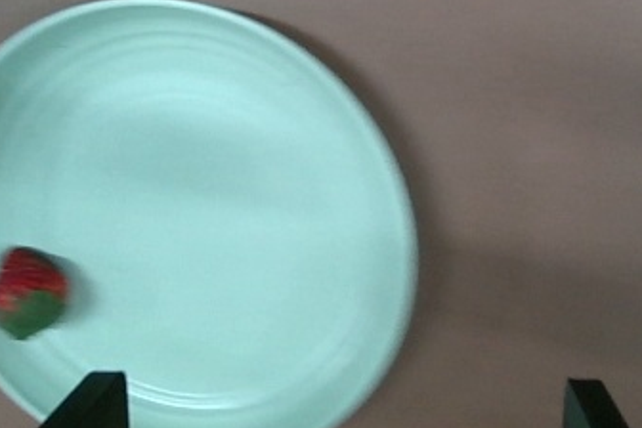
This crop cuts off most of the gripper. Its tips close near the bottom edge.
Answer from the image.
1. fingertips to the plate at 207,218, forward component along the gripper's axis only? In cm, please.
roughly 15.1 centimeters
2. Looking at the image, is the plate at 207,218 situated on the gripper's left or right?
left
